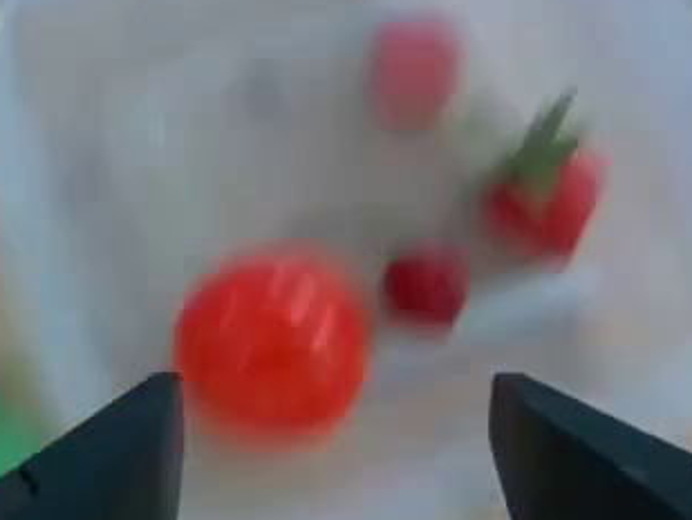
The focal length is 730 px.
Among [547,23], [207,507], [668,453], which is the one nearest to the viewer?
[668,453]

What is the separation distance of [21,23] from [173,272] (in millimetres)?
99

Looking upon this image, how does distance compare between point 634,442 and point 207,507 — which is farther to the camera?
point 207,507

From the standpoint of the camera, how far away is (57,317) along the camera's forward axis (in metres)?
0.225

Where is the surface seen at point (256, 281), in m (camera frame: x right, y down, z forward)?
(-0.025, 0.006, 0.197)

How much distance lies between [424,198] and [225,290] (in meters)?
0.075

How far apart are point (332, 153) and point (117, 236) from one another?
0.243ft

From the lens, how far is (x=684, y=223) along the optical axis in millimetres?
237

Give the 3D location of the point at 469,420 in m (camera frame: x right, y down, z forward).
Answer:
(0.037, 0.049, 0.226)

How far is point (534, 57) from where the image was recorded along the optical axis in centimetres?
24.2

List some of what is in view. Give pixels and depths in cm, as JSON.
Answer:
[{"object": "red ball", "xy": [274, 346], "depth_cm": 19.1}]

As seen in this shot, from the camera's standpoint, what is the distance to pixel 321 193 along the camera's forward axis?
0.768ft

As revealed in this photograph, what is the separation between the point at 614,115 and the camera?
240 mm

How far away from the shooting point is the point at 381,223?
0.766 ft

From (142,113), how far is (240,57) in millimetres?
37

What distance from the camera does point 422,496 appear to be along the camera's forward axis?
8.73 inches

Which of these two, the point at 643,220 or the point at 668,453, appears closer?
the point at 668,453

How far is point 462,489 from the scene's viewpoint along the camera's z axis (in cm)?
22.3
